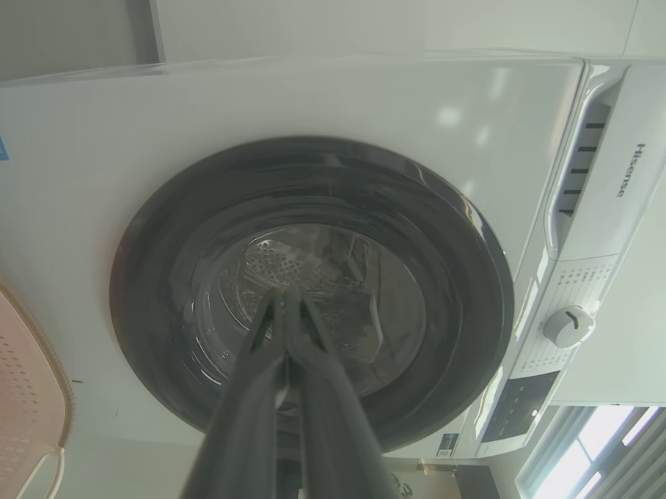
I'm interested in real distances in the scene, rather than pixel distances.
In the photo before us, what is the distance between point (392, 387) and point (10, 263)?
537 millimetres

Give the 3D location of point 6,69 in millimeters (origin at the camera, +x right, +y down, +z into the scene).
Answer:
(-472, -266, 471)

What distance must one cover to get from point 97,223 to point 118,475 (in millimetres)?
714

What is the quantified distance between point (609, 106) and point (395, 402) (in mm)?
406

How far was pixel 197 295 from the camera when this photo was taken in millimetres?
425

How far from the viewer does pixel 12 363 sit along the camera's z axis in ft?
1.320

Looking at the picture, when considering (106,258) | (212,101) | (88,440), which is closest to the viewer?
(212,101)

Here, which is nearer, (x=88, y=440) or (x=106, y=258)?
(x=106, y=258)

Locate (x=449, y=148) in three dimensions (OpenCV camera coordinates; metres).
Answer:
(0.111, -0.096, 0.363)

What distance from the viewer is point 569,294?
46.7cm

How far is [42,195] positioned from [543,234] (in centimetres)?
56.7

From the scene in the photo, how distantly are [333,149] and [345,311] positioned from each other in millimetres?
232

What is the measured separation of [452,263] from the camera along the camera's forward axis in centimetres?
39.3

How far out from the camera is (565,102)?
1.164 ft

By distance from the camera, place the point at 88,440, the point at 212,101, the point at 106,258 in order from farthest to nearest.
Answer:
the point at 88,440 > the point at 106,258 > the point at 212,101

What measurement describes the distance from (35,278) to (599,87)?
2.198ft

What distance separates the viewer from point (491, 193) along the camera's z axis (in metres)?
0.389

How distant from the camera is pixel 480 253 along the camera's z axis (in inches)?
14.91

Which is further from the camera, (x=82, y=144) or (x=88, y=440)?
(x=88, y=440)

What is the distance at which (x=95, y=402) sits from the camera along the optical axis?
55.0cm

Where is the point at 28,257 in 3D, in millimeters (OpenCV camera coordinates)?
(-389, 9, 416)

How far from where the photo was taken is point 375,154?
1.130ft

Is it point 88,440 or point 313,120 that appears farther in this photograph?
point 88,440
